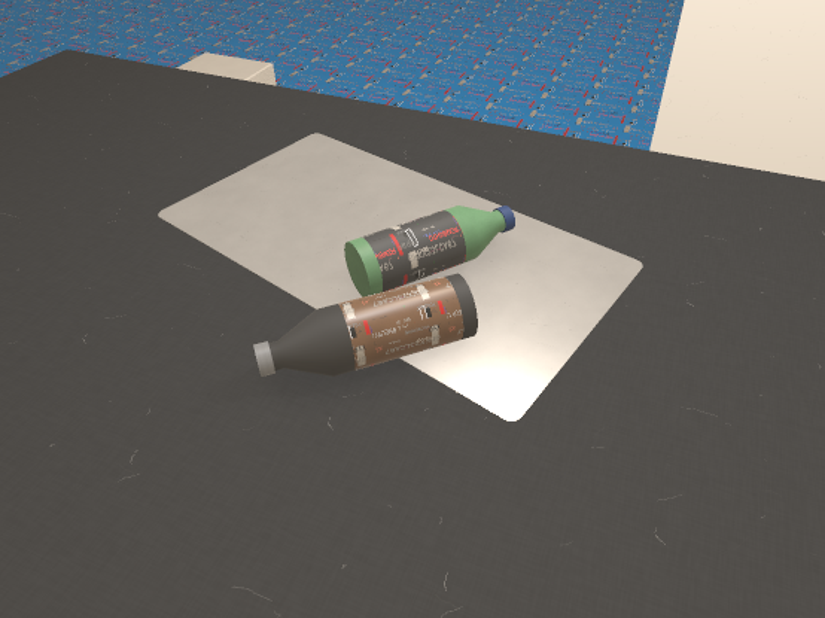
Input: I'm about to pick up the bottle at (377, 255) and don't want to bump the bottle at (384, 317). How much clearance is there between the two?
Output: 0.03 meters
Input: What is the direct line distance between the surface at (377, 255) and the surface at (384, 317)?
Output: 0.10 meters
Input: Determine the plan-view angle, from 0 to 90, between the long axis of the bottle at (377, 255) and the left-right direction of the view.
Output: 28°
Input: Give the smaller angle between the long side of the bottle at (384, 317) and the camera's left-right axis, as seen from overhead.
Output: 20°
